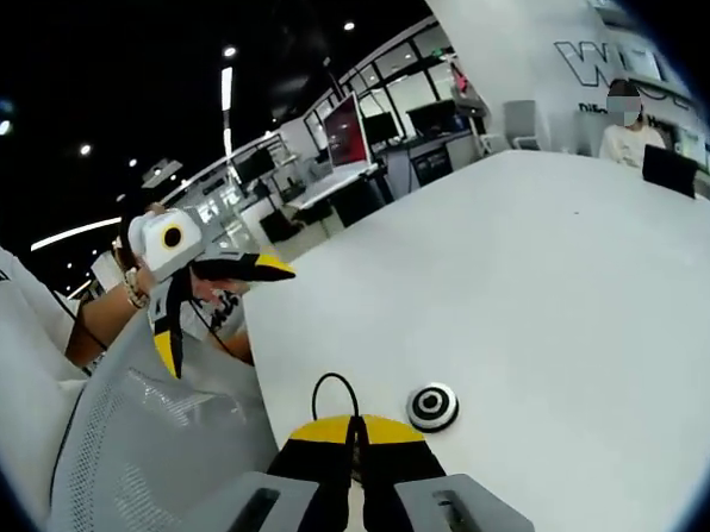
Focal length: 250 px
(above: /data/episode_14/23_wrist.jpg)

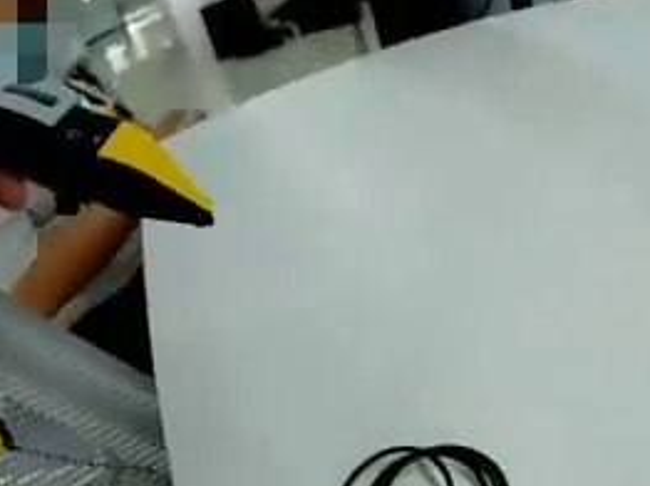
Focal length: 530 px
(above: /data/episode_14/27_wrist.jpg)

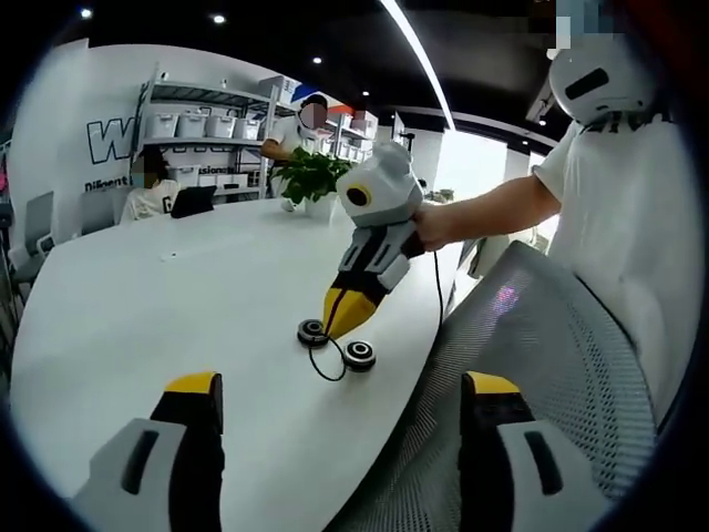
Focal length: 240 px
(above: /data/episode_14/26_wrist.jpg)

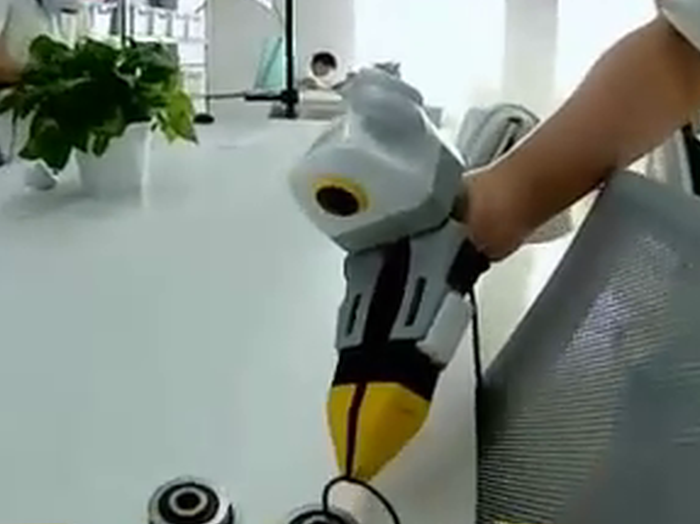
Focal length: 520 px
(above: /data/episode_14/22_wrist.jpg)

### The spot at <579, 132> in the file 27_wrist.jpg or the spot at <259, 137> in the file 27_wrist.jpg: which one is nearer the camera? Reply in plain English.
The spot at <579, 132> in the file 27_wrist.jpg is nearer the lens.

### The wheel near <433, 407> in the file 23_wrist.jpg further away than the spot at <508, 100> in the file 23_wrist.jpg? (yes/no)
No

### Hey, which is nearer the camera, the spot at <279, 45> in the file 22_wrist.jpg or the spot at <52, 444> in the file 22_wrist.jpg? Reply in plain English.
The closer one is the spot at <52, 444> in the file 22_wrist.jpg.

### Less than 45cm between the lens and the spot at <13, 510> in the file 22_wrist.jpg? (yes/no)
Yes

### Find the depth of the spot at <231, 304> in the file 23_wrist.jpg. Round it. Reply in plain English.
I'd estimate 75cm.

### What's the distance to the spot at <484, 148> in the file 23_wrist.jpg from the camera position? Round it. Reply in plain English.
197cm or so.

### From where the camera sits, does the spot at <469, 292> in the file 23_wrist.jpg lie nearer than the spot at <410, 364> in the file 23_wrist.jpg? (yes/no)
No

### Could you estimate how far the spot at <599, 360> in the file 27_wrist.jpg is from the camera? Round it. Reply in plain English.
I'd estimate 18cm.

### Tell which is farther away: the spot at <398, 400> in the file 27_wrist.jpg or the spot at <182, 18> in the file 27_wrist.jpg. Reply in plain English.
The more distant is the spot at <182, 18> in the file 27_wrist.jpg.

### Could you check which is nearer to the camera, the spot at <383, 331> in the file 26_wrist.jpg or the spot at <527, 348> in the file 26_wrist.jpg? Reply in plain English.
Looks like the spot at <527, 348> in the file 26_wrist.jpg.

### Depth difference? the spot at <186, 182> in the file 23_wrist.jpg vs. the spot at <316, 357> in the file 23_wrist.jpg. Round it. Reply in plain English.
411cm.

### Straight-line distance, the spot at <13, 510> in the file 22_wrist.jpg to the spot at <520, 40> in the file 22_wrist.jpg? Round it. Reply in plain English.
It's about 589cm.

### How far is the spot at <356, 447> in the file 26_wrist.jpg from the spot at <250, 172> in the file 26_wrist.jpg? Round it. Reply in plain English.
Close to 321cm.

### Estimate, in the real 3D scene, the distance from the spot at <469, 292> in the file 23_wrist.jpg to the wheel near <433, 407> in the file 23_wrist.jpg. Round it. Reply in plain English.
They're about 17cm apart.

